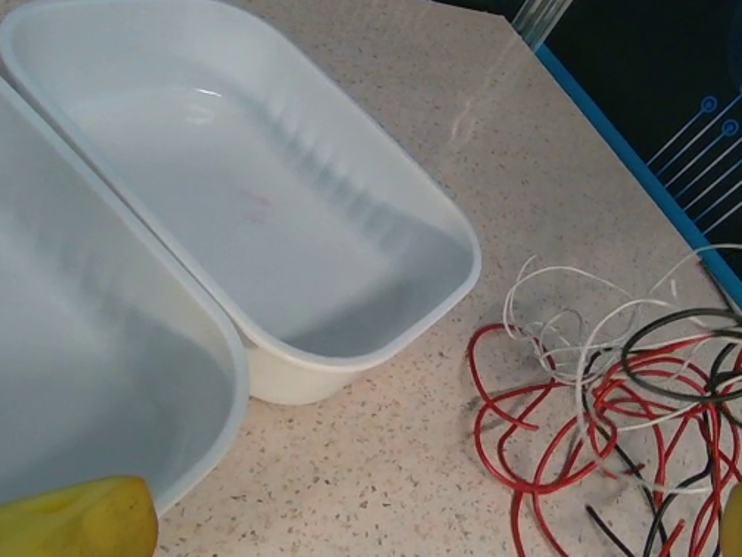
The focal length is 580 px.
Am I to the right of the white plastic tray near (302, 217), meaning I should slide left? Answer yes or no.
Yes
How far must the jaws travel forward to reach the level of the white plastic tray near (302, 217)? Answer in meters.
0.278 meters
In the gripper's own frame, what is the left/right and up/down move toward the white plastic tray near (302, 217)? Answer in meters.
0.086 meters left; 0.045 meters down
